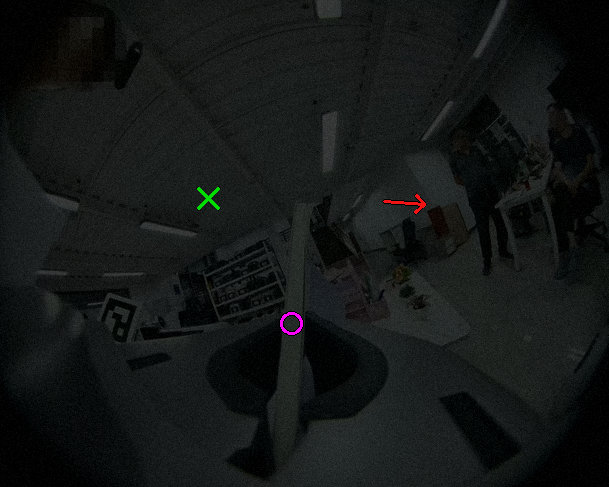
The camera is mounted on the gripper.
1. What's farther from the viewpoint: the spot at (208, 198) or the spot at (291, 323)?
The spot at (208, 198).
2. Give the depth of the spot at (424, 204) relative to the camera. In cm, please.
269 cm.
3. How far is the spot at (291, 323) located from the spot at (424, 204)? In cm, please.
397 cm.
